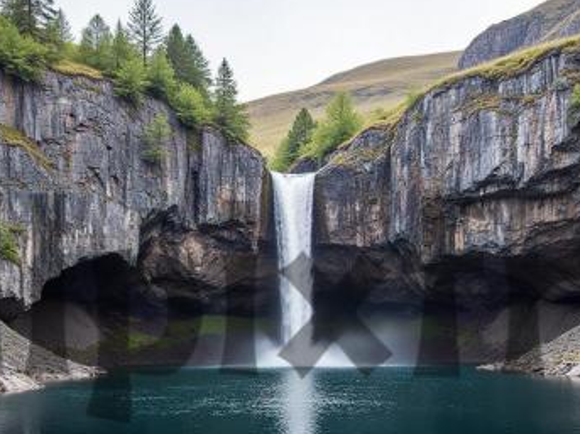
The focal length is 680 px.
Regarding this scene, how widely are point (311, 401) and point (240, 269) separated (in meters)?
38.8

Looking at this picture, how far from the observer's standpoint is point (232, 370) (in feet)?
232

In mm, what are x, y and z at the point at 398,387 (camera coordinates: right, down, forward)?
(8046, 12948, 51105)

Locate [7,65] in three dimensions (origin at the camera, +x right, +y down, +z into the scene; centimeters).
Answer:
(-2580, -1368, 6245)

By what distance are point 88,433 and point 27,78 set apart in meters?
46.1

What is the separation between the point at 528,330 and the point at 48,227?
53.5 metres

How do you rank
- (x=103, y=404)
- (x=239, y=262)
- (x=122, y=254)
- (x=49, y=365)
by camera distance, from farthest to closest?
(x=239, y=262)
(x=122, y=254)
(x=49, y=365)
(x=103, y=404)

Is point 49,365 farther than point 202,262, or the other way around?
point 202,262

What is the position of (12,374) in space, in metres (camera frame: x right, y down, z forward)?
(-19.86, 11.24, 46.94)

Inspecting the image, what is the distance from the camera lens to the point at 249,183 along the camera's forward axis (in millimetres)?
78101

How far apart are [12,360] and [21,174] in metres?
18.9

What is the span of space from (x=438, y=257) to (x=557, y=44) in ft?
80.0

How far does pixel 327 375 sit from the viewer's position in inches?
2554

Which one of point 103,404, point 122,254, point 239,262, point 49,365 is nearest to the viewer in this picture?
point 103,404

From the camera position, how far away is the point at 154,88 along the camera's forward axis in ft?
242

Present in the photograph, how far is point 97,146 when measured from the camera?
66.5 m

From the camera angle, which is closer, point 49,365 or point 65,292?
point 49,365

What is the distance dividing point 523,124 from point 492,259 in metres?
14.1

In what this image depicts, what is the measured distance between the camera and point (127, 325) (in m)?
76.3

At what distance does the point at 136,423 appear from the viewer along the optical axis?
30018 mm

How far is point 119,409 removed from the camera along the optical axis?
35.2 m

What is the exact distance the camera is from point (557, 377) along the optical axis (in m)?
59.7
